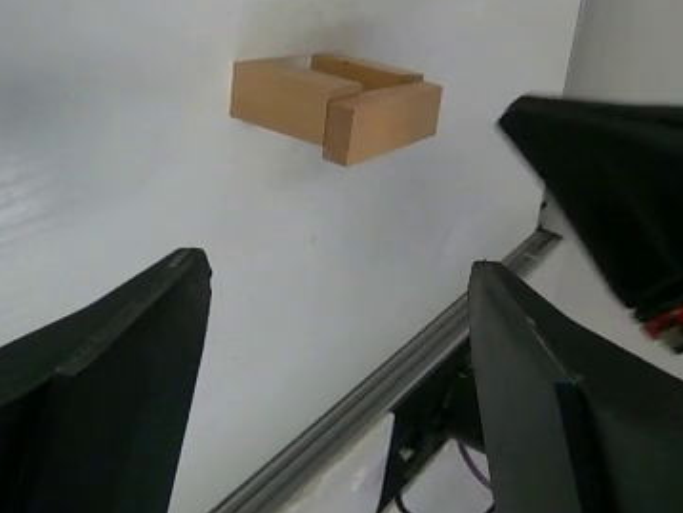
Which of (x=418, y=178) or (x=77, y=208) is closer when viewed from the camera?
(x=77, y=208)

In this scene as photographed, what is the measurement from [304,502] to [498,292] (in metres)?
0.412

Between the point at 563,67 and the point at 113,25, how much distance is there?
0.526 meters

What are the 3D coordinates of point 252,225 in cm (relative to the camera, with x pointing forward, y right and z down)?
(36.4, -4.3, -1.5)

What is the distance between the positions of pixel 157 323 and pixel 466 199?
0.488m

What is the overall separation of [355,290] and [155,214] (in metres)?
0.197

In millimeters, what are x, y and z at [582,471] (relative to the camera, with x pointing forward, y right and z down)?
(70, 22, 20)

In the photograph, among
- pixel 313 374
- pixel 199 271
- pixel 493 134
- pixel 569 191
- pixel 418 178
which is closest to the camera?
pixel 199 271

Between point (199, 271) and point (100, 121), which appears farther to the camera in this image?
point (100, 121)

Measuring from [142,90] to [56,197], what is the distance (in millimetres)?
50

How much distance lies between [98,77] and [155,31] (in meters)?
0.029

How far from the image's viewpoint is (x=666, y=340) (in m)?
0.253

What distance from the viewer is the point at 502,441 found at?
0.112m

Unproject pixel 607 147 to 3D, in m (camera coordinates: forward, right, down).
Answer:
(0.244, 0.088, -0.036)

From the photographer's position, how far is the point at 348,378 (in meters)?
0.512

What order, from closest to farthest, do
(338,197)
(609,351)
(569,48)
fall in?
(609,351) < (338,197) < (569,48)

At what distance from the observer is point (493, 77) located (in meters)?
0.551

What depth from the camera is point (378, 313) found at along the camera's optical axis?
1.702 feet

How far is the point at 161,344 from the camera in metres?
0.121

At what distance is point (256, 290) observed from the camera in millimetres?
386

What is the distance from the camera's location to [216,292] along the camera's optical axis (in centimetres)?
35.7

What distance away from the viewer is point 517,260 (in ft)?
2.473

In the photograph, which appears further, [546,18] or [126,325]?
[546,18]
